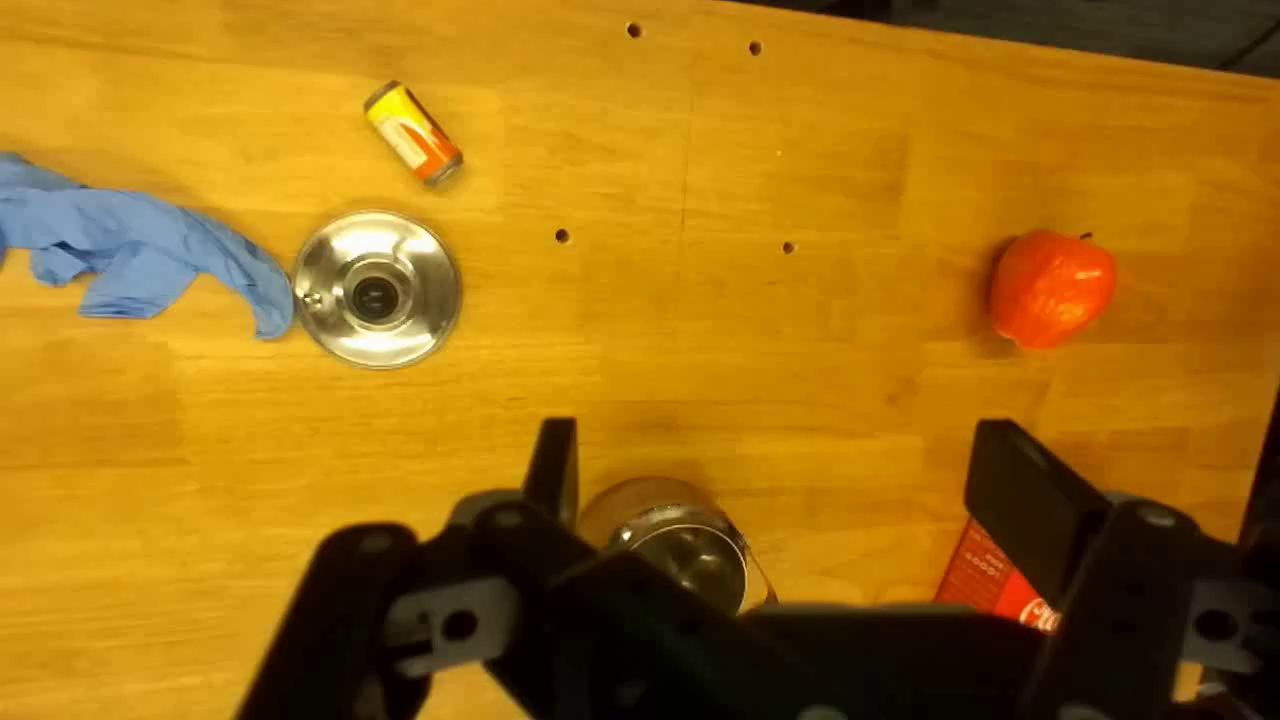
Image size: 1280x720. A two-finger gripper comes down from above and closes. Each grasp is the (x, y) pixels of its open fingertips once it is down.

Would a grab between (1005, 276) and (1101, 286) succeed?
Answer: Yes

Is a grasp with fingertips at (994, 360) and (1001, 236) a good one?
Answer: No

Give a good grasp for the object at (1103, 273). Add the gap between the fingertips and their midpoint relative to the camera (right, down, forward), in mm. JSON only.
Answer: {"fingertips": [[1057, 350], [1066, 228]], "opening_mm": 90, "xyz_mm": [302, -53, 531]}

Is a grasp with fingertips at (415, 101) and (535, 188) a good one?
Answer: No

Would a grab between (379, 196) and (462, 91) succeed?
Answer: Yes

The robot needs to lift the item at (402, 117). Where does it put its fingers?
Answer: [[380, 162], [447, 108]]

